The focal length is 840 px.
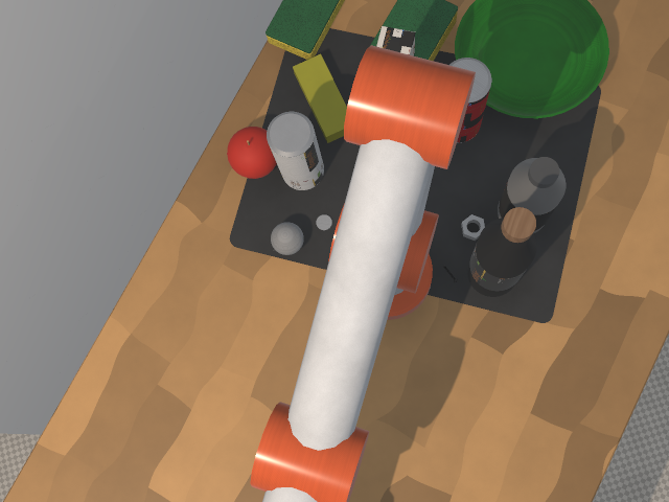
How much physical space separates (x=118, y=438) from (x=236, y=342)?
179 millimetres

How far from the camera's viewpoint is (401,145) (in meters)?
0.681

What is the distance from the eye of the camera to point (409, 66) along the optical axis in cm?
67.5

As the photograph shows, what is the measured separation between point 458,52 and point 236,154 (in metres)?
0.300

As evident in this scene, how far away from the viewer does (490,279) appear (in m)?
0.911

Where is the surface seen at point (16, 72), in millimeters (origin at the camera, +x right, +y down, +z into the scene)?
(-420, -235, 1104)

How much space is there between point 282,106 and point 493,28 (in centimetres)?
28.4

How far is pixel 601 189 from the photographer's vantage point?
1020mm

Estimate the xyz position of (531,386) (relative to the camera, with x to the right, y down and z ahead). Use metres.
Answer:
(0.227, 0.156, 0.975)

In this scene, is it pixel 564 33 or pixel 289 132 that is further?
pixel 564 33

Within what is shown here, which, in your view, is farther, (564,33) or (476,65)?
(564,33)

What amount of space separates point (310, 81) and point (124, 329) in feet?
1.261

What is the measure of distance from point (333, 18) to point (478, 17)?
18.3cm

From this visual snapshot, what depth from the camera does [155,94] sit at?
150.6 centimetres

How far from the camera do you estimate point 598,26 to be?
3.391 feet

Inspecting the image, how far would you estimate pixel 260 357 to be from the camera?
1005mm

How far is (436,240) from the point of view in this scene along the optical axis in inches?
40.18

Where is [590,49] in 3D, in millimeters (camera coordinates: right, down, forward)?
(314, -248, 1042)

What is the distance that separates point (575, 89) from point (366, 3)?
11.38 inches

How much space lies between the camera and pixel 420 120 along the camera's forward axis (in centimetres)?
66.5
